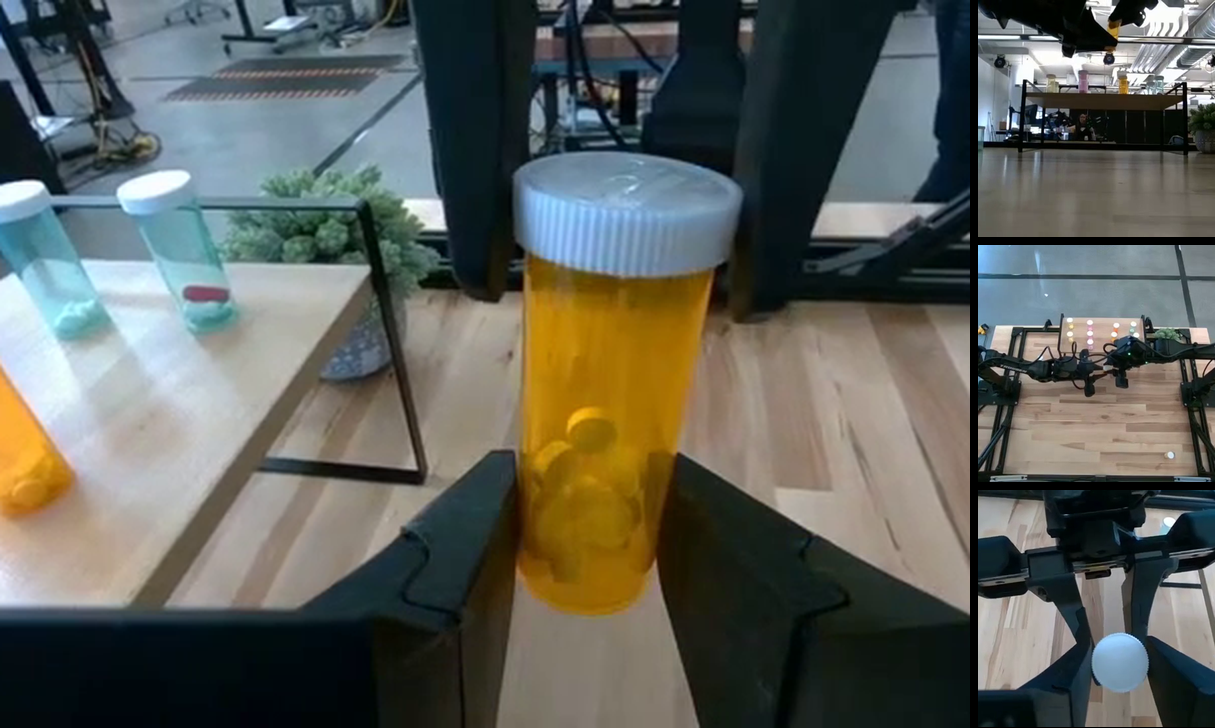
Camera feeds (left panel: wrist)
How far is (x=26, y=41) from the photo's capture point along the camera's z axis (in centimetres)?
433.3

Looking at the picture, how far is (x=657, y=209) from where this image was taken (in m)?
0.070

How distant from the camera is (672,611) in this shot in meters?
0.091

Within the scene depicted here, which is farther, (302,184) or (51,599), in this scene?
(302,184)

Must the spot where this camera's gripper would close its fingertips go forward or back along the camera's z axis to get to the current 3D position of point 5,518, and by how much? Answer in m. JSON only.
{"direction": "forward", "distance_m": 0.103}

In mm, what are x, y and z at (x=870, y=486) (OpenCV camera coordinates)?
(218, 69, 353)

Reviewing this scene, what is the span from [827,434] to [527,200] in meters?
0.379

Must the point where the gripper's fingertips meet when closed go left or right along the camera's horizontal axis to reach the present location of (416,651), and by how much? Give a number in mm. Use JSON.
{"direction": "left", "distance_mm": 23}

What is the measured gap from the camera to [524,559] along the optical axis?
9.7cm

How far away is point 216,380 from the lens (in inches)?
10.16

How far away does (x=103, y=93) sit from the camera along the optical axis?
165.58 inches

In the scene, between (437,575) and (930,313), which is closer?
(437,575)

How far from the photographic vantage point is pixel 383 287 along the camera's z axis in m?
0.323

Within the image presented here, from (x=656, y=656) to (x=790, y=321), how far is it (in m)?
0.298

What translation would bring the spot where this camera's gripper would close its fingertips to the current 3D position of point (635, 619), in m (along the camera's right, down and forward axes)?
(0.054, 0.104, 0.203)

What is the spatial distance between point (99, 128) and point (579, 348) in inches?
171.91

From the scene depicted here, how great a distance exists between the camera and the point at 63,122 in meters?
3.690

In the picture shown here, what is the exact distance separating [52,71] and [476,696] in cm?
545.3

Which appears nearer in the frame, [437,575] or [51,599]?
[437,575]

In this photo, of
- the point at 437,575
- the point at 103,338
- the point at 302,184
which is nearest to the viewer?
the point at 437,575

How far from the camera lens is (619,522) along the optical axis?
0.292ft

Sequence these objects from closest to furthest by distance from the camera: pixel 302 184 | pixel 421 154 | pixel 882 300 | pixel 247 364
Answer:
pixel 247 364
pixel 302 184
pixel 882 300
pixel 421 154

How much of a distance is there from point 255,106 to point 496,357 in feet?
14.042

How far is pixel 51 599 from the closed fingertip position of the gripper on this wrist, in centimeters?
16.1

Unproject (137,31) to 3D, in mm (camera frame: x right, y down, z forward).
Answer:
(-2877, -2758, 5640)

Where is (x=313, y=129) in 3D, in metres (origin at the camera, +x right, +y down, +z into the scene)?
(-0.935, -1.291, 3.701)

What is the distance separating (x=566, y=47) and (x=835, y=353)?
3.725ft
